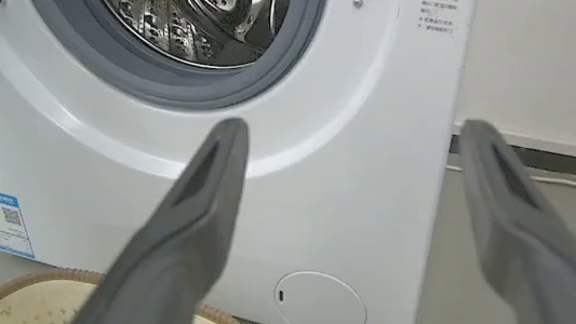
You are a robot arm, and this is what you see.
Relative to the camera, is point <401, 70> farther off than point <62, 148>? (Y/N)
N
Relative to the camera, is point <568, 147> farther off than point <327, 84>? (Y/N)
Y
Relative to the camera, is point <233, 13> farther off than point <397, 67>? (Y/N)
Y
